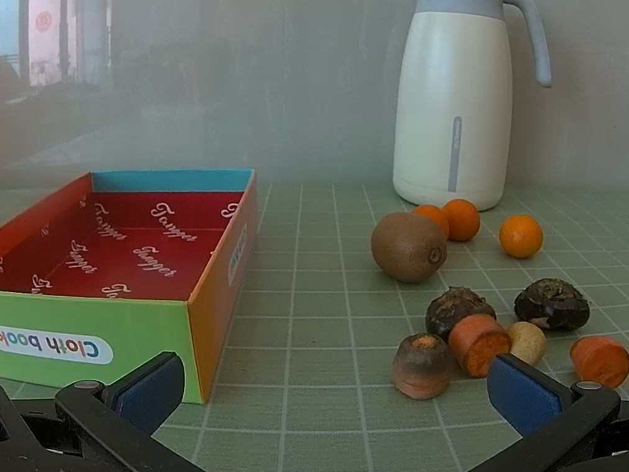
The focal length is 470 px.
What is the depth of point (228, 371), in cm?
24.2
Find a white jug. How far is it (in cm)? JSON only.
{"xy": [456, 78], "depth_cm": 44.1}
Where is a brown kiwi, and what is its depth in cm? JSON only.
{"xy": [408, 243], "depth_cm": 32.4}
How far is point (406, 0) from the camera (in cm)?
52.5
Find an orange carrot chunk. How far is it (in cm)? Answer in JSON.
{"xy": [601, 360], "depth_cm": 21.3}
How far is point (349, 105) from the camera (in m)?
0.574
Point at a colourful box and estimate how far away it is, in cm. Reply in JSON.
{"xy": [122, 268], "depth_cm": 34.2}
